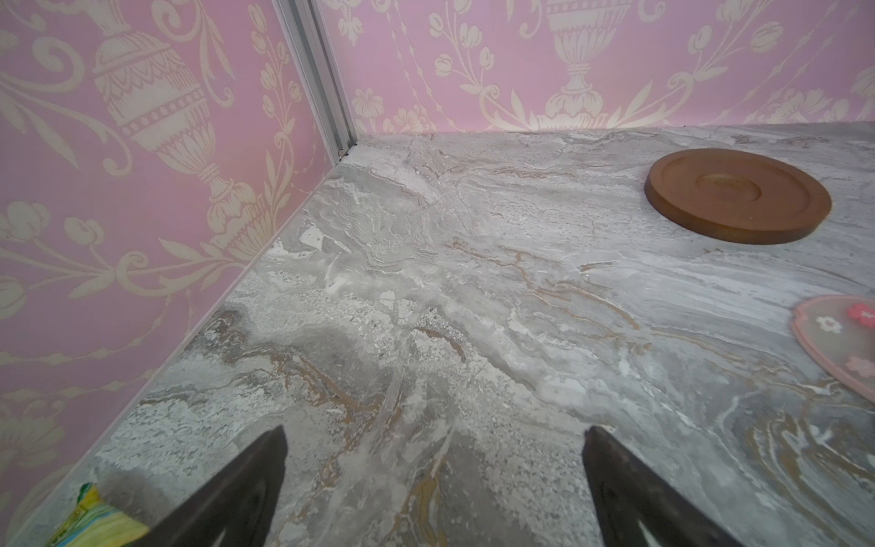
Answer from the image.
The separation between the fingertips and the yellow-green wrapper near [94, 515] measures 16.1 cm.
